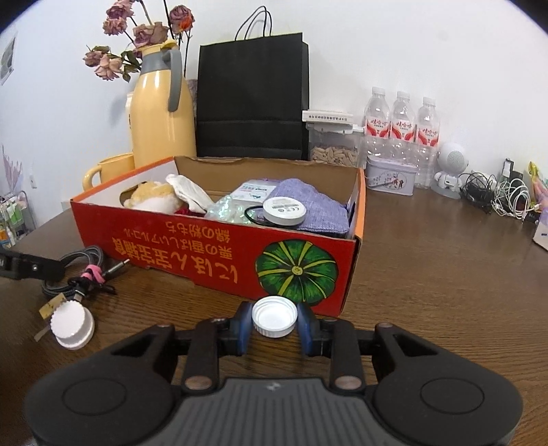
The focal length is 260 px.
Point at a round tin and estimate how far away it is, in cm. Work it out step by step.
Pixel: (283, 210)
Edge pixels: (263, 210), (305, 213)
Apparent size = √((305 - 263)² + (213 - 210)²) = 42 px
True size ≈ 3.9 cm
Depth = focal length × true size / apparent size = 260 × 3.9 / 42 = 24.1 cm
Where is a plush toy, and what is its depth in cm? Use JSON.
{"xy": [154, 199], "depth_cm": 27.9}
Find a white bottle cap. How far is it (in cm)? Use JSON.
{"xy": [274, 316], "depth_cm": 13.6}
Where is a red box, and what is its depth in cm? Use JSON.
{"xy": [219, 254], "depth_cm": 19.2}
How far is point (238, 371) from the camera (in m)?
0.151
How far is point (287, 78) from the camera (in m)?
0.438
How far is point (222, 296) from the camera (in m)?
0.212
